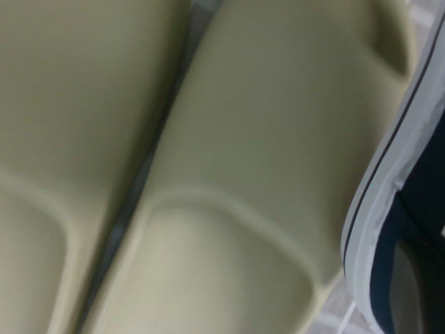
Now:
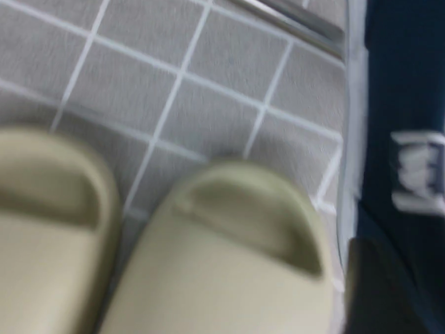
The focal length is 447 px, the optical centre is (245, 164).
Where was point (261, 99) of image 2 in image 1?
out of view
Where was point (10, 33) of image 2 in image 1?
out of view
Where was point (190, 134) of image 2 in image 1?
out of view
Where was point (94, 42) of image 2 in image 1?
out of view
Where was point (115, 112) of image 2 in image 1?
out of view
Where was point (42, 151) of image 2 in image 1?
out of view
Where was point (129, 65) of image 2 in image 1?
out of view
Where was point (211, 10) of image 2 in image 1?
out of view
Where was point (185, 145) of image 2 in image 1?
out of view
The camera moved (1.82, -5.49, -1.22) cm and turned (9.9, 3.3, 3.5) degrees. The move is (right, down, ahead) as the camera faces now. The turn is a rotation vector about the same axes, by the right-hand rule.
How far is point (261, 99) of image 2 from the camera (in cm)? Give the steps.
Same point in image 1: out of view, so can't triangulate
Depth by eye ≈ 25.0 cm
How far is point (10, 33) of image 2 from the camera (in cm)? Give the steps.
Same point in image 1: out of view, so can't triangulate
Depth by eye ≈ 23.3 cm
